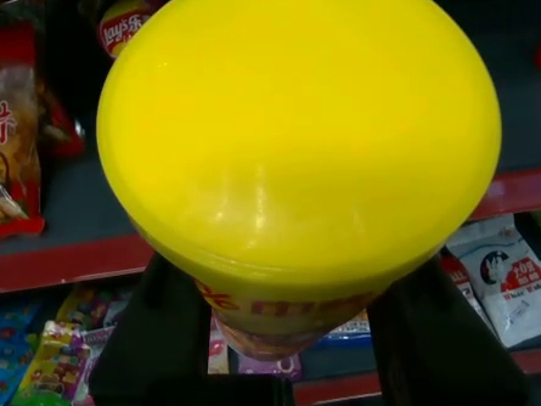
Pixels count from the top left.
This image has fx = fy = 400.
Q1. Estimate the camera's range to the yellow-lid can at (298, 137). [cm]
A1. 6.2 cm

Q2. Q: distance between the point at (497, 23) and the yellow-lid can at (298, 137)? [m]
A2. 0.662 m

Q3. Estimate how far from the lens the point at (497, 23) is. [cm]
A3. 58.2 cm

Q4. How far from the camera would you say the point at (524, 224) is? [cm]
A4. 81.1 cm

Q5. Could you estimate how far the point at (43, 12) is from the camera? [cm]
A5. 50.0 cm

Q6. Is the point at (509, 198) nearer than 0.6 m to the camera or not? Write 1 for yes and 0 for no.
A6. 1

